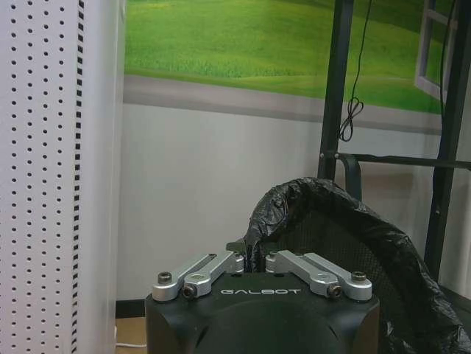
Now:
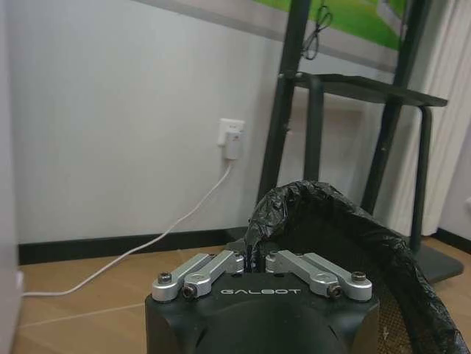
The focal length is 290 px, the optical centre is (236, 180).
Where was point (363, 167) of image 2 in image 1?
[422, 228]
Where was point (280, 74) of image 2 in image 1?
[321, 153]
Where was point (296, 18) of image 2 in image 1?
[331, 108]
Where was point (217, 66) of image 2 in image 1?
[267, 150]
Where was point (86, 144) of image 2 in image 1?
[164, 220]
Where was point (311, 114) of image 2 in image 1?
[349, 190]
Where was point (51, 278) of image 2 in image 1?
[134, 331]
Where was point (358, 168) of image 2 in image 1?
[417, 229]
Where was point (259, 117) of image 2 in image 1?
hidden
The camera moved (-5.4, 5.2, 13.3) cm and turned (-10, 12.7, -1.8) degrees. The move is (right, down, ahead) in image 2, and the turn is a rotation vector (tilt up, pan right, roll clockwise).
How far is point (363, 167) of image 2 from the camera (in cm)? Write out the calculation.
Match in image 1: (422, 228)
Lens distortion: small
Corrected for the turn = (422, 228) rotated by (10, -12.7, 1.8) degrees = (339, 179)
Disparity in x = 339 - 363 = -24 px
Pixels from centre = 339 - 236 = 103 px
Depth = (focal length * move right - pixels from centre * move ahead) / disparity = (290 * (-5.4) - 103 * 13.3) / (-24) = (-1566 - 1369.9) / (-24) = -2935.9 / (-24) = 122.3 cm
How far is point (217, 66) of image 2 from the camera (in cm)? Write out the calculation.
Match in image 1: (267, 150)
Lens distortion: small
Corrected for the turn = (267, 150) rotated by (10, -12.7, 1.8) degrees = (204, 97)
Disparity in y = 97 - 66 = 31 px
Pixels from centre = 97 - 180 = -83 px
Depth = (focal length * move down - pixels from centre * move ahead) / disparity = (290 * 5.2 - (-83) * 13.3) / 31 = (1508 - (-1103.9)) / 31 = 2611.9 / 31 = 84.3 cm
